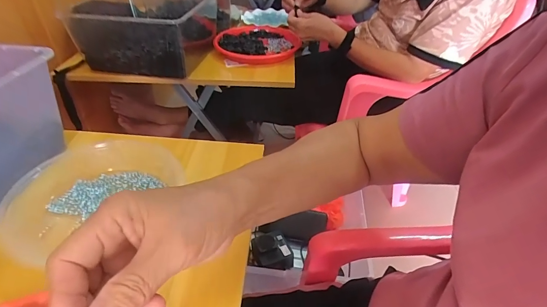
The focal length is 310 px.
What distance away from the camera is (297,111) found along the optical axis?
2.935ft

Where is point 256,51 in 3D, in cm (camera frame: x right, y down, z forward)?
(-4.5, -27.6, 84.9)

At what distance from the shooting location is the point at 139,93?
1153mm

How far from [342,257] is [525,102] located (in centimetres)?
28.8

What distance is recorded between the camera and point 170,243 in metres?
0.182

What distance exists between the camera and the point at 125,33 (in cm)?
81.7

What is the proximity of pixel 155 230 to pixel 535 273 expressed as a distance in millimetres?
220

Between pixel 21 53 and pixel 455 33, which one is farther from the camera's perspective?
pixel 455 33

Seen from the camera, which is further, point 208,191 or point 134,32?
point 134,32

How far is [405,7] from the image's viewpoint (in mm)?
756

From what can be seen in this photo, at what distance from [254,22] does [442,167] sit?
91.2cm

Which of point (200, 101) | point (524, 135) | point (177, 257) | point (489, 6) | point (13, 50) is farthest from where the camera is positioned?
point (200, 101)

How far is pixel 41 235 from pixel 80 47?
1.813 ft

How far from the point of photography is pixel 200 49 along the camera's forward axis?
88.5cm

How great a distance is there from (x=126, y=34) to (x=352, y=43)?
0.577 meters

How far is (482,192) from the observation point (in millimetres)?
222

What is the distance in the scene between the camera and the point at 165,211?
19.6 centimetres

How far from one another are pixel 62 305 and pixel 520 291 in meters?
0.251

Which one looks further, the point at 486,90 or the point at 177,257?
the point at 486,90

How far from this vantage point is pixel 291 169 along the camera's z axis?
0.953ft

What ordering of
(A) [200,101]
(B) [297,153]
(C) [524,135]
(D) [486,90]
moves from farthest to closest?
(A) [200,101]
(B) [297,153]
(D) [486,90]
(C) [524,135]

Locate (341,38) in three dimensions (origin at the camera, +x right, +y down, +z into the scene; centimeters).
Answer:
(16.3, -27.7, 75.9)

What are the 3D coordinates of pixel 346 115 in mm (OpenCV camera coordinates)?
(185, -96, 800)
